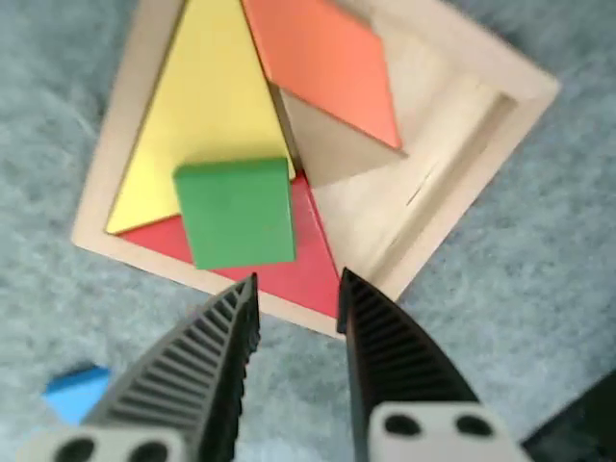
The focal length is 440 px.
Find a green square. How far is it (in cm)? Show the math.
Position in the image: (236, 212)
Opposite edges: (182, 218), (291, 209)
Apparent size = √((291 − 182)² + (218 − 209)²) = 109 px
Physical size ≈ 3.3 cm
Distance from the camera = focal length × physical size / apparent size = 440 × 3.3 / 109 = 13.3 cm
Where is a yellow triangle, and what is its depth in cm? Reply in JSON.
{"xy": [208, 106], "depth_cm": 11.7}
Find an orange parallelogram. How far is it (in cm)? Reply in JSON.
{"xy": [331, 68], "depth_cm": 11.4}
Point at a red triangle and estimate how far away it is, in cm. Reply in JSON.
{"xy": [314, 268], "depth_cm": 15.7}
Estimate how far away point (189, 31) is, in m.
0.11
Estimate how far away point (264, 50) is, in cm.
11.0
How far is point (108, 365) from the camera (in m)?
0.20
